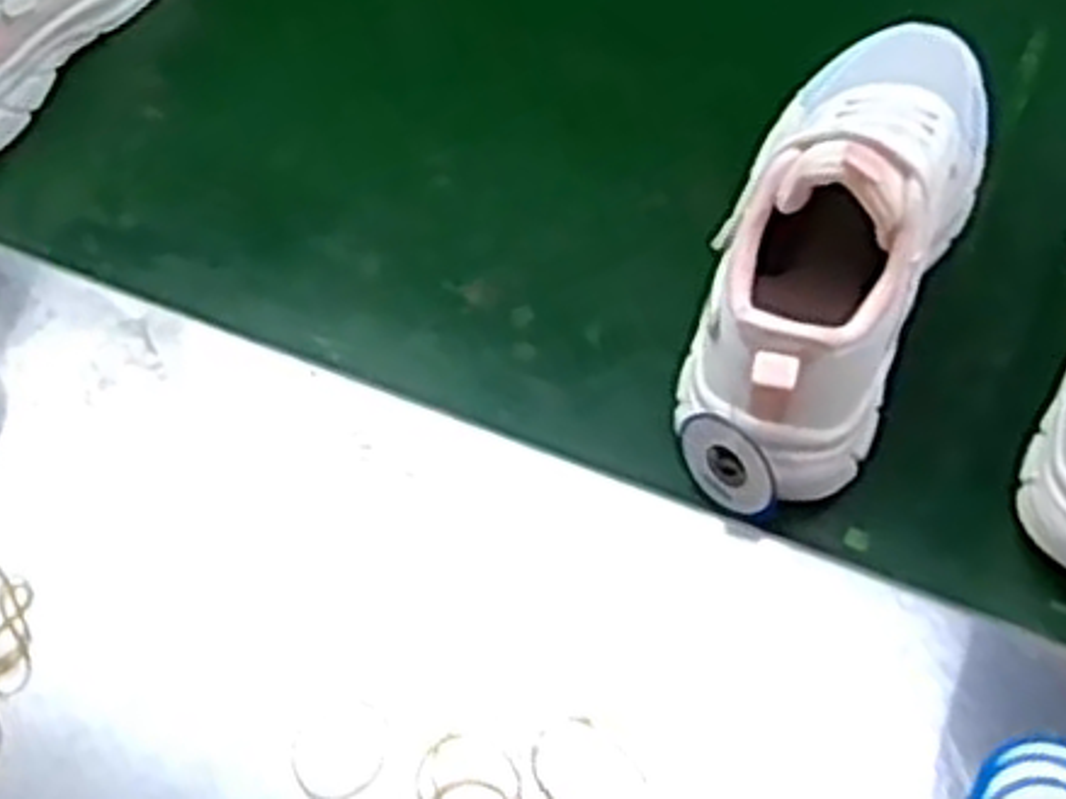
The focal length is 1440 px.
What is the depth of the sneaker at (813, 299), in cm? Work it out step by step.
Edges: (934, 24), (725, 510)
Actual span across the line of sight ≈ 23.1 cm
Span in pixels = √((934 - 725)² + (510 - 24)²) = 529 px
Depth = focal length · actual span / span in pixels = 1440 · 23.1 / 529 = 62.9 cm
